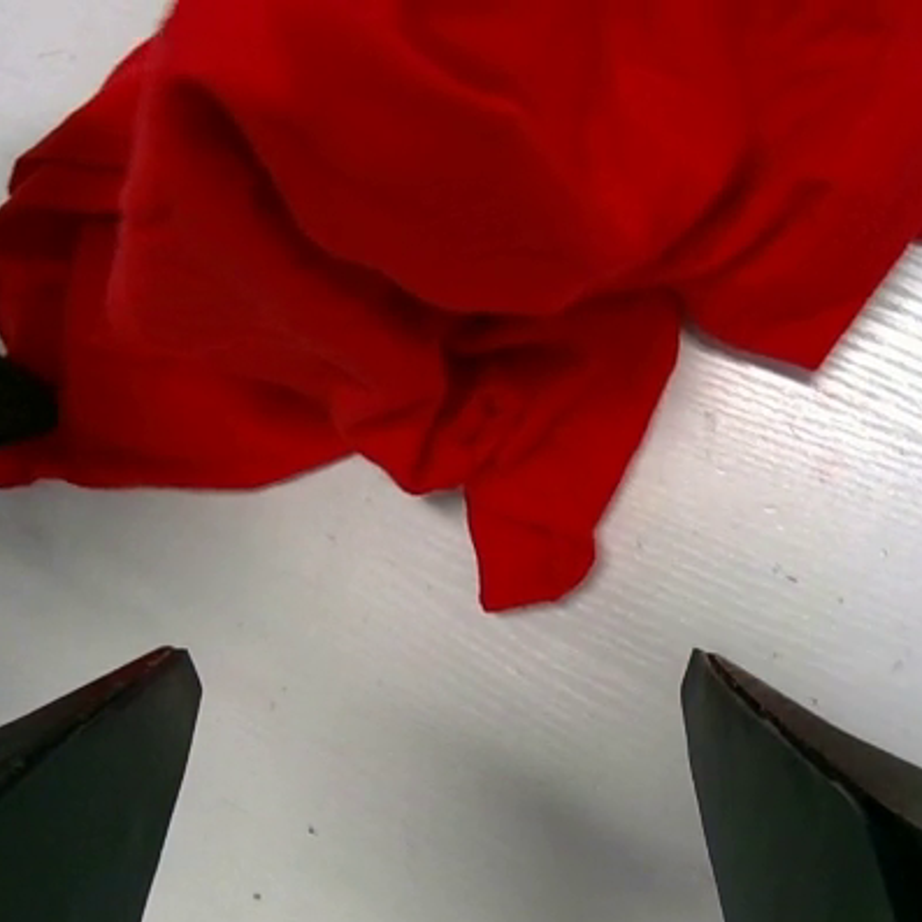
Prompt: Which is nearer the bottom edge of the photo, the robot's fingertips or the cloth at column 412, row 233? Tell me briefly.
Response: The robot's fingertips are closer to the bottom edge than the cloth at column 412, row 233.

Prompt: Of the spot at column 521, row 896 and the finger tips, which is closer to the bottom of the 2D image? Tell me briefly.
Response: The spot at column 521, row 896 is nearer the bottom of the 2D image than the finger tips.

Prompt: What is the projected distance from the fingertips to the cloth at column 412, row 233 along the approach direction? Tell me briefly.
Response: 67 millimetres more.

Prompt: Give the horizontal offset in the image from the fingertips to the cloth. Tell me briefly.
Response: It comes to 6 millimetres left.

